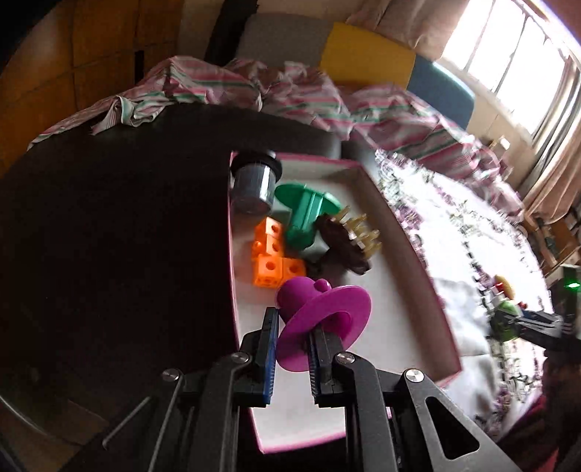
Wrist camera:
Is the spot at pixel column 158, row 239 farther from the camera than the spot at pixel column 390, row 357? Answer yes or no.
yes
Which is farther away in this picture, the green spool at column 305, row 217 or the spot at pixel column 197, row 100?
The spot at pixel column 197, row 100 is further.
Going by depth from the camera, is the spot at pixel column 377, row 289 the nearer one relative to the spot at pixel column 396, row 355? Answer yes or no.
no
